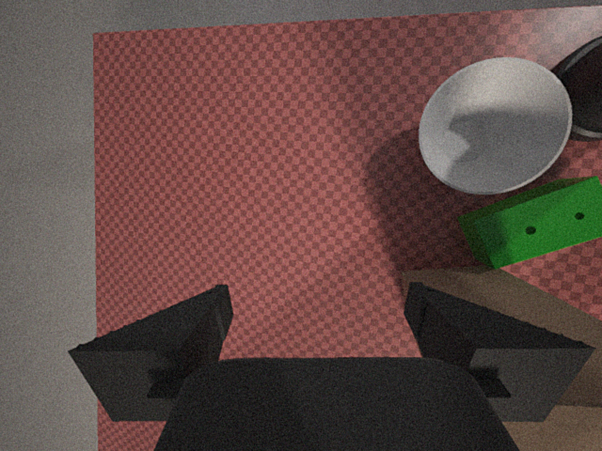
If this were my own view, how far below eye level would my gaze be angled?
74 deg
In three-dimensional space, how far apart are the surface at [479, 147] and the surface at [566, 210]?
9.4 cm
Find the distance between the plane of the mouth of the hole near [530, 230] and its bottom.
0.6 cm
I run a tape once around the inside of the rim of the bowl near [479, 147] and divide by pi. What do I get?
10.8 cm
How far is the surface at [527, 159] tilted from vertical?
30 deg
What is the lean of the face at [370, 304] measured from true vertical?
90 deg
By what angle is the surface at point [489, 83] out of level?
59 deg
